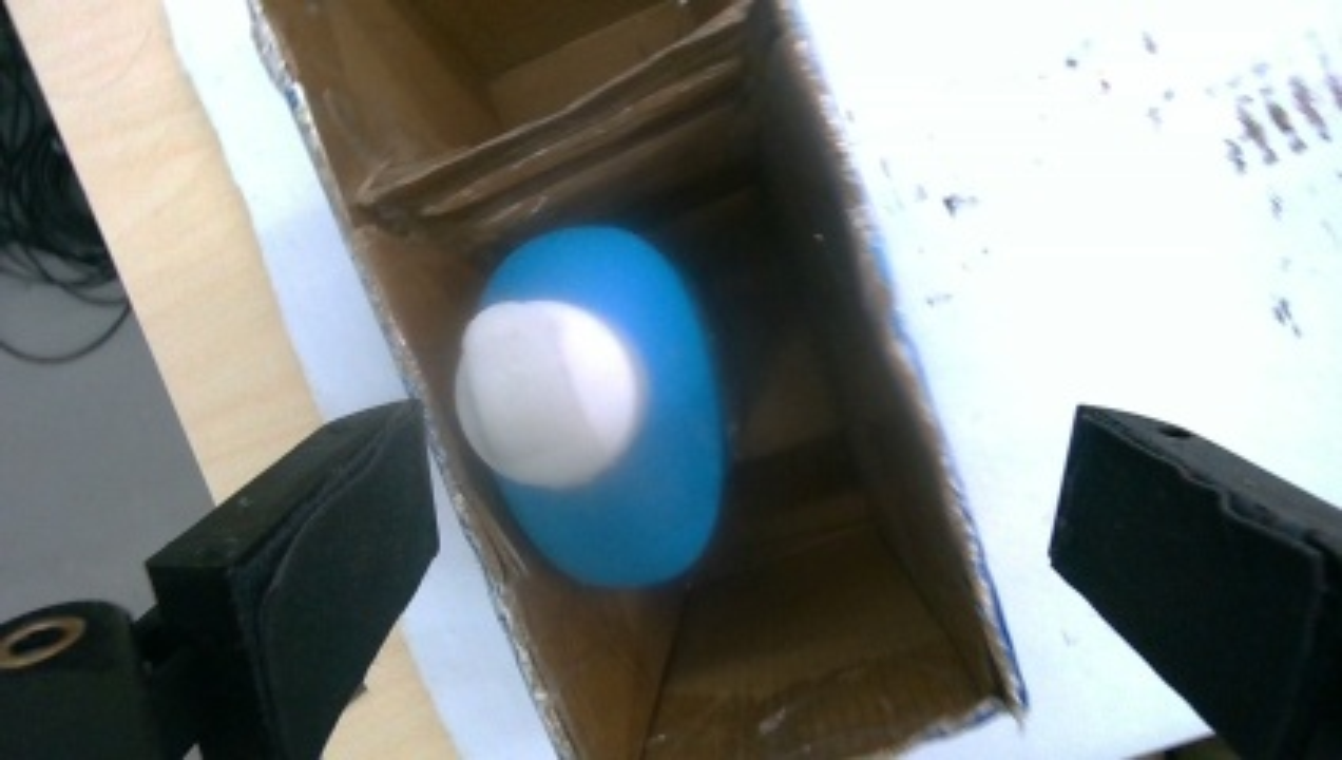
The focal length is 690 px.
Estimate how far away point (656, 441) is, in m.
0.130
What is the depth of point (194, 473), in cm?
107.1
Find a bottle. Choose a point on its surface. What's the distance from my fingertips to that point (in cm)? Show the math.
Where the fingertips would meet: pixel (730, 426), depth: about 11.4 cm
Bottle: pixel (618, 413), depth: about 11.8 cm
Forward = object depth - fingertip depth = 11.8 - 11.4 = 0.4 cm
Right of the fingertips: about -1.9 cm
Down from the fingertips: about -0.2 cm
Straight-line distance = sqrt(forward^2 + right^2 + down^2) = sqrt(0.4^2 + (-1.9)^2 + (-0.2)^2) = 2.0 cm
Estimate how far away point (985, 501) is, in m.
0.301
